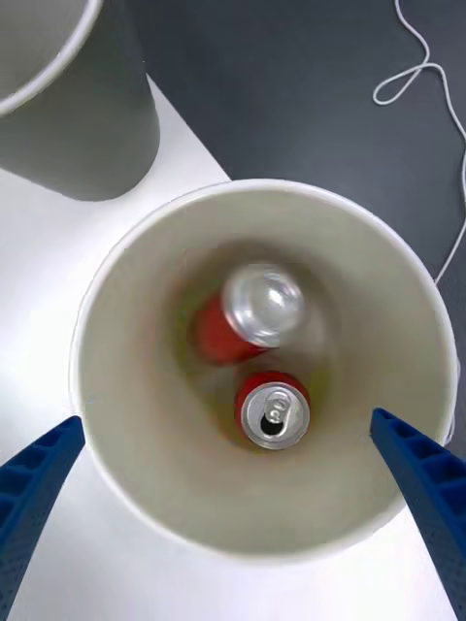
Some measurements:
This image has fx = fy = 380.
**closer one? point (x=449, y=98) / point (x=331, y=529)
[A] point (x=331, y=529)
[B] point (x=449, y=98)**
[A] point (x=331, y=529)

**closer one? point (x=37, y=226) / point (x=308, y=435)
[A] point (x=37, y=226)
[B] point (x=308, y=435)**
[B] point (x=308, y=435)

**closer one? point (x=396, y=342) / point (x=161, y=226)
[A] point (x=161, y=226)
[B] point (x=396, y=342)**
[A] point (x=161, y=226)

**How far is point (x=224, y=255) from me, looking through this camera?
[A] 314 mm
[B] 2591 mm
[C] 635 mm
[D] 1282 mm**
[A] 314 mm

